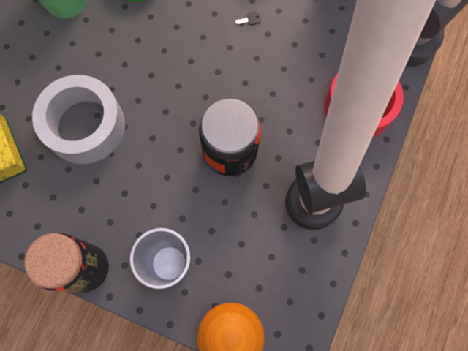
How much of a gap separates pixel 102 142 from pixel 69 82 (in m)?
0.10

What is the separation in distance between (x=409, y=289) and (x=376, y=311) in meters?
0.12

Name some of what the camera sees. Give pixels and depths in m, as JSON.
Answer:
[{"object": "key", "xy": [251, 19], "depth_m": 0.714}, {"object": "cup", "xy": [159, 258], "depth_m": 0.623}]

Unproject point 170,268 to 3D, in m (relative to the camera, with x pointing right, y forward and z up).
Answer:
(-0.083, 0.620, -0.120)

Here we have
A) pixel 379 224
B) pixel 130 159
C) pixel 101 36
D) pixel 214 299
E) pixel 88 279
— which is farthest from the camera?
pixel 379 224

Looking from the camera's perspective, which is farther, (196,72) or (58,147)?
(196,72)

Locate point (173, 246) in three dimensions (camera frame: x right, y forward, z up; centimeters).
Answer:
(-7.8, 61.6, -9.1)

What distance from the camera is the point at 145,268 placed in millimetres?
582

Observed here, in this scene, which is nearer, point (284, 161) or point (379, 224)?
point (284, 161)

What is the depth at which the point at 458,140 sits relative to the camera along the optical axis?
150.8 centimetres

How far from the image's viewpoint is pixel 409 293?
1389mm

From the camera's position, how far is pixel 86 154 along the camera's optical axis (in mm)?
625

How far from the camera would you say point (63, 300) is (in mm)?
1379

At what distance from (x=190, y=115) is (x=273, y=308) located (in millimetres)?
286

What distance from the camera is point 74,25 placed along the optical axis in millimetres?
713

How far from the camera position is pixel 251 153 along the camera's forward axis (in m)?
0.59

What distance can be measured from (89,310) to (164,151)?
2.894 ft

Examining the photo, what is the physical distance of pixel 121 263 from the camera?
2.051 feet
